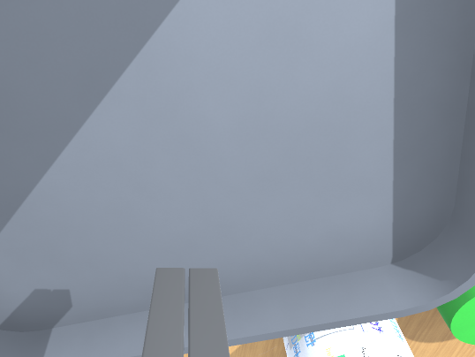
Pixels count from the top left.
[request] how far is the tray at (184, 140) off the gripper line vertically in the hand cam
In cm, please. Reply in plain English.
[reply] Moving 1 cm up aligns it.
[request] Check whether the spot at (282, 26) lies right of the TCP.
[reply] Yep
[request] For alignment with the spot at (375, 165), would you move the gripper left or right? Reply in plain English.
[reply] I'd say right.
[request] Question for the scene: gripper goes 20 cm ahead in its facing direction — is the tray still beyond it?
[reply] Nope
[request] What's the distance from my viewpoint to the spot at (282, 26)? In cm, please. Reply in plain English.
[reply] Depth: 14 cm.
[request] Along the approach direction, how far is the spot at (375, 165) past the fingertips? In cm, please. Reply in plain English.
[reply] Still 7 cm.
